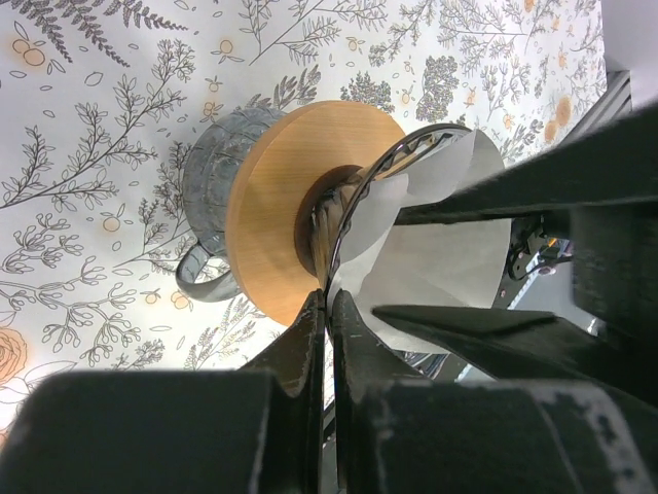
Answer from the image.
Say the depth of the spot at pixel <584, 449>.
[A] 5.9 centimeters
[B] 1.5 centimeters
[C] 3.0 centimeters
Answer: [C] 3.0 centimeters
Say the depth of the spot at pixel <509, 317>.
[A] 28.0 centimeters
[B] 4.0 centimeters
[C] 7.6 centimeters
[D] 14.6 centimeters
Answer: [D] 14.6 centimeters
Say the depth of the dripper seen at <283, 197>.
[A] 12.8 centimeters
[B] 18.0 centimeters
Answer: [B] 18.0 centimeters
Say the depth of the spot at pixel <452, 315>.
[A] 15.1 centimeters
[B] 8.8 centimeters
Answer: [A] 15.1 centimeters
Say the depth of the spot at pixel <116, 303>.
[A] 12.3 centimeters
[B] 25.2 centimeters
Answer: [B] 25.2 centimeters
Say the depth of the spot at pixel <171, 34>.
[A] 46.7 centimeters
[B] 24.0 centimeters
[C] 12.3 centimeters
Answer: [B] 24.0 centimeters
